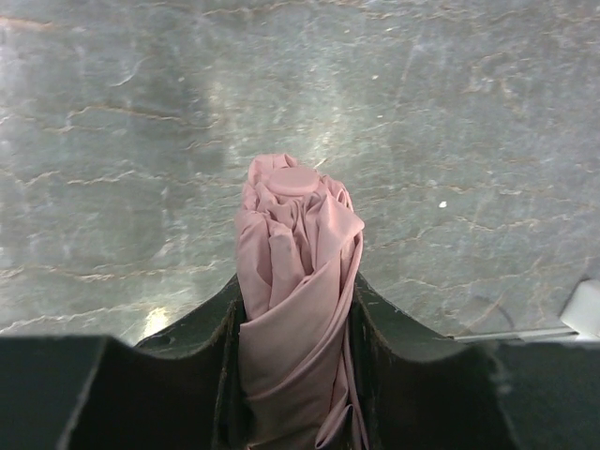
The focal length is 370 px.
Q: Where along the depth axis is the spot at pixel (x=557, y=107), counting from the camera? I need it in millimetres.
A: It's about 328 millimetres away.
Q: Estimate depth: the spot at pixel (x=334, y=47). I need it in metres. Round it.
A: It's 0.21 metres away.
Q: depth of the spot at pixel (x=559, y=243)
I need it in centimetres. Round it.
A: About 45 centimetres.
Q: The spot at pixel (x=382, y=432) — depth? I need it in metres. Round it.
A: Around 0.07 metres.
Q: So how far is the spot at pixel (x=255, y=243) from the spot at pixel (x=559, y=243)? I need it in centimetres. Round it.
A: It comes to 49 centimetres.
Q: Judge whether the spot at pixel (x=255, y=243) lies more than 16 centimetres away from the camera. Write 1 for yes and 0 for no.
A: 0
